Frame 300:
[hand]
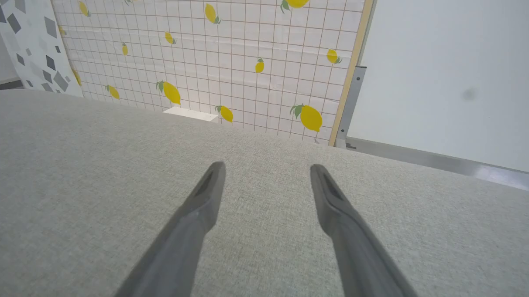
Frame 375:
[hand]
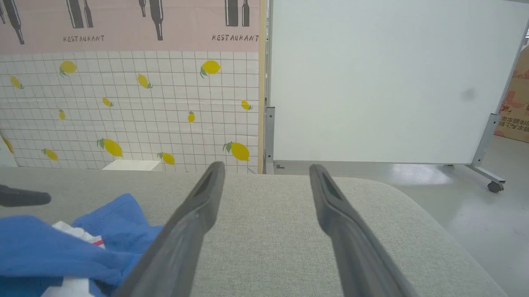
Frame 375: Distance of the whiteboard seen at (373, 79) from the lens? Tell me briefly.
Looks like 1023mm.

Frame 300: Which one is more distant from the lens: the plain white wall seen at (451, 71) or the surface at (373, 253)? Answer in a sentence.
I think the plain white wall seen at (451, 71).

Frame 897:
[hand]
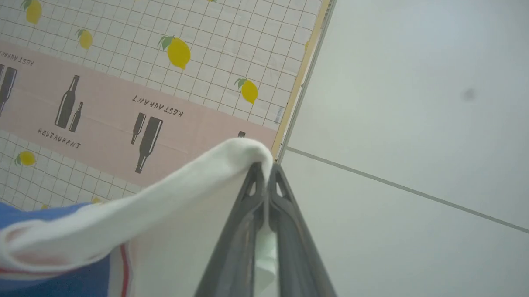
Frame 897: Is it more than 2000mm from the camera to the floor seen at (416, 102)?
Nope.

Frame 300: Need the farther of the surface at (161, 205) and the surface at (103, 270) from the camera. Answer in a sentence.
That's the surface at (161, 205).

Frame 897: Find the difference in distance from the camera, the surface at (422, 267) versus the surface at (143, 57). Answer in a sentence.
The gap is 128mm.

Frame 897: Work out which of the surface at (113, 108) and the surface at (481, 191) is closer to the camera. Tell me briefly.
The surface at (113, 108), I think.

